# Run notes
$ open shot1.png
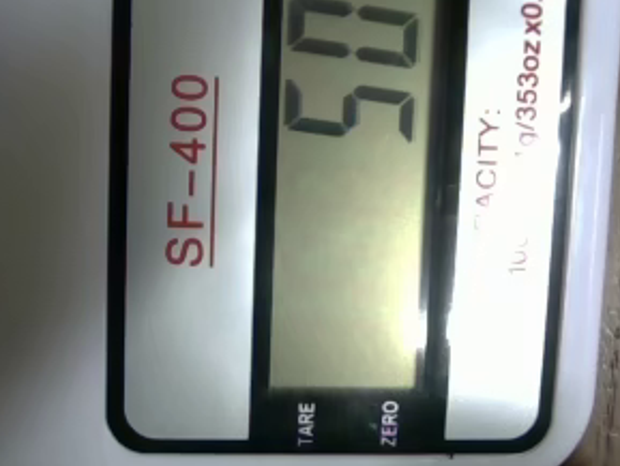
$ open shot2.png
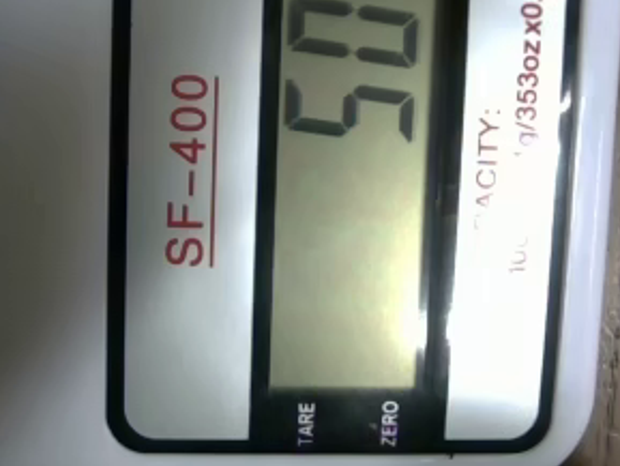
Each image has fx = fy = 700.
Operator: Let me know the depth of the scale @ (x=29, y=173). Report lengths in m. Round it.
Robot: It's roughly 0.08 m from the lens.
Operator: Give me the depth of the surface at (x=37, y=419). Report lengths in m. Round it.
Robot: 0.09 m from the camera.
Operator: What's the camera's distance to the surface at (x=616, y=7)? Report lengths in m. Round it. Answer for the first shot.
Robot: The surface at (x=616, y=7) sits about 0.09 m away.
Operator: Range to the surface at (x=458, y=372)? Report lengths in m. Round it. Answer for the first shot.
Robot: It's 0.09 m away.
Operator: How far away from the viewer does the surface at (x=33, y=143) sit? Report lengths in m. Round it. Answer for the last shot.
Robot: Maybe 0.08 m.
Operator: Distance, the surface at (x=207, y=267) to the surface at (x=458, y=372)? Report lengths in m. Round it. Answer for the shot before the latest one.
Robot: Straight line: 0.03 m.
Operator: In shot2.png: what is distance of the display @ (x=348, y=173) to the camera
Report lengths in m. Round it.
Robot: Close to 0.09 m.
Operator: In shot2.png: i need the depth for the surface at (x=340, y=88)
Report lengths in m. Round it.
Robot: 0.09 m.
